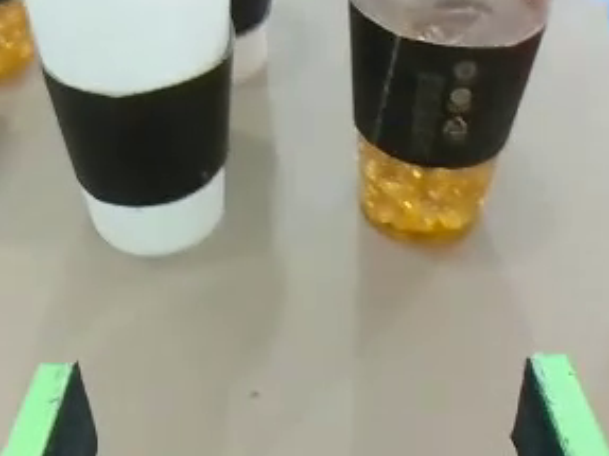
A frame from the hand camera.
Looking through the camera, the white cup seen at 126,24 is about 239 mm away.
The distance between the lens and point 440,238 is 337 mm.
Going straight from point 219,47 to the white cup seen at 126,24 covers 45 mm.
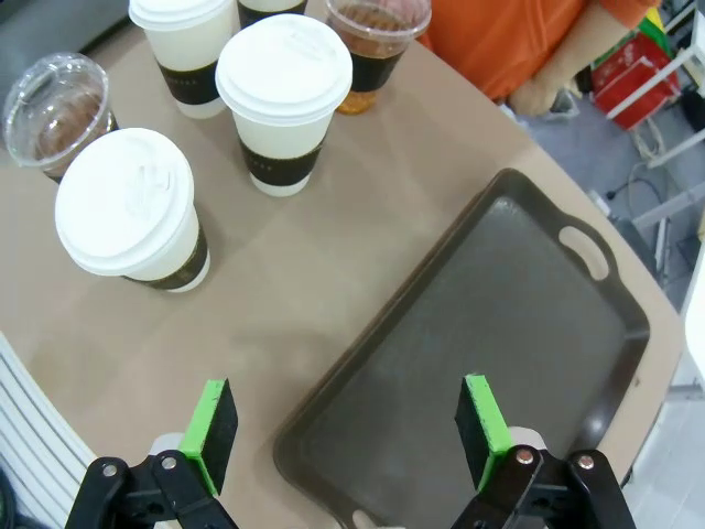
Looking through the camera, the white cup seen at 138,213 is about 188 mm away.
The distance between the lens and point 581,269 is 427 mm.
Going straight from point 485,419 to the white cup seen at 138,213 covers 188 mm.
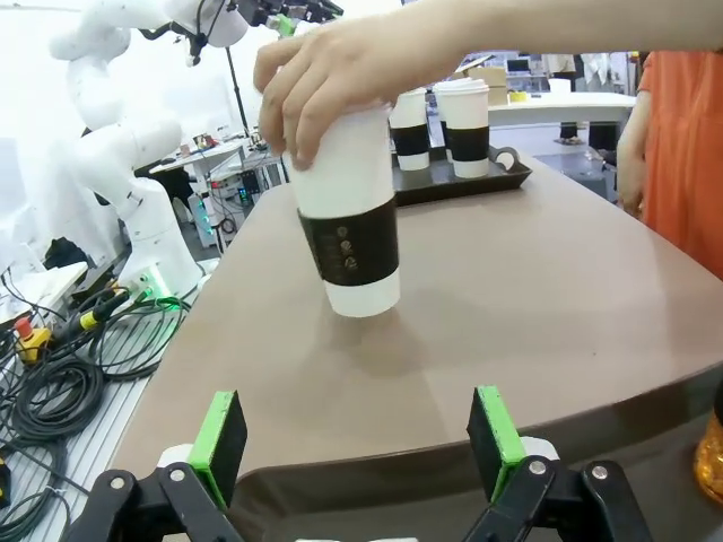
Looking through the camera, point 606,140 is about 3641 mm away.
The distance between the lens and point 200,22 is 491 mm.
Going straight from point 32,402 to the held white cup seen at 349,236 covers 685 mm.
